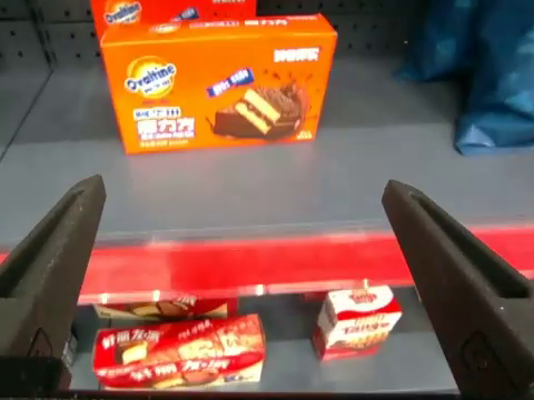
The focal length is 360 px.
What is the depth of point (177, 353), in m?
0.480
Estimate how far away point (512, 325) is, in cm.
7.0
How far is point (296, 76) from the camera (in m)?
0.278
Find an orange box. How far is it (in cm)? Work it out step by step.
Pixel: (218, 82)
Endpoints: (110, 90), (327, 78)
Apparent span = sqrt((327 - 110)**2 + (90 - 78)**2) = 217 px
Actual span ~ 16.6 cm
Depth = focal length * actual span / apparent span = 360 * 16.6 / 217 = 27.5 cm
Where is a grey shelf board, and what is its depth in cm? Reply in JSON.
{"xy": [300, 188], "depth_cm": 28.4}
